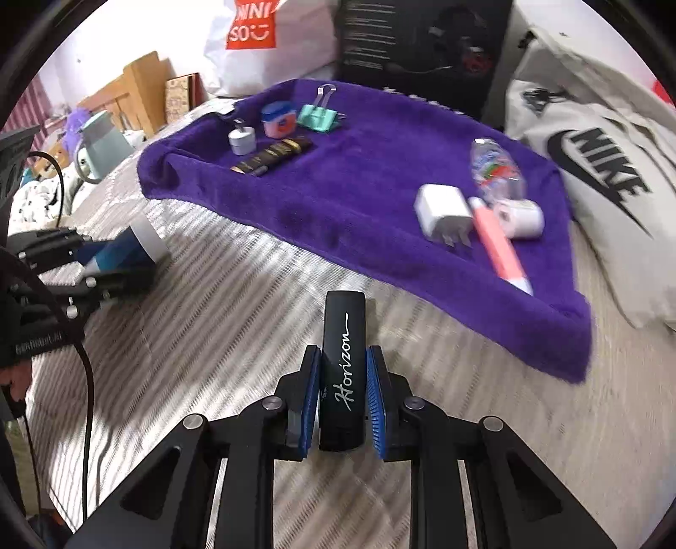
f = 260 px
- Give the depth of the spot at pixel (135, 399) relative to the camera. (in cm) Return JSON.
- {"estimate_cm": 10.7}
- Which one is more distant from the lens: the spot at pixel (457, 138) or the spot at pixel (395, 429)? Return JSON.
- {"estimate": "spot at pixel (457, 138)"}
- Say the depth of the spot at pixel (240, 286). (in cm) Return JSON.
- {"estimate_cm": 14.8}
- between the spot at pixel (340, 180) and the spot at pixel (183, 322) which is further from camera
Return JSON.
- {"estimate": "spot at pixel (340, 180)"}
- what depth is the spot at pixel (198, 131) at
(in cm) Return JSON.
- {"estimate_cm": 18.5}
- What's the length of the vector from the spot at pixel (198, 131) to the spot at pixel (183, 322) in cm? Return JSON.
- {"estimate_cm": 17.9}
